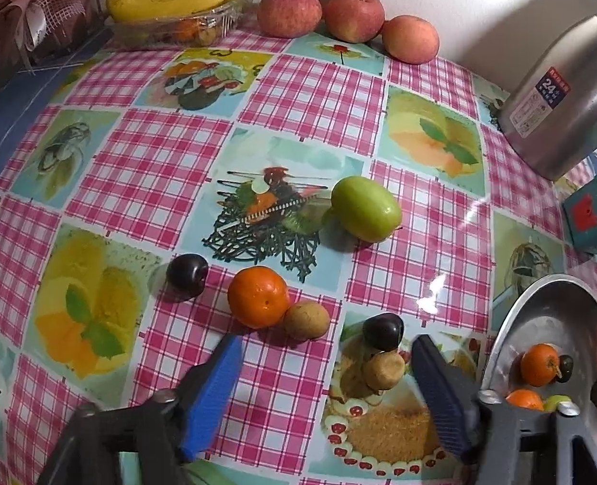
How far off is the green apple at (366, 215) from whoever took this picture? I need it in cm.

17.9 cm

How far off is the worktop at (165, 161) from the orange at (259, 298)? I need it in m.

0.145 m

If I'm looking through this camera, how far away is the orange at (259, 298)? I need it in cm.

15.7 cm

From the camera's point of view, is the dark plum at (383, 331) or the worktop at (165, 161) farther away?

The worktop

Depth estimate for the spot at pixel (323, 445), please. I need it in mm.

152 mm

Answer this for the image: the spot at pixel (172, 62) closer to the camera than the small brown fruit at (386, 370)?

No

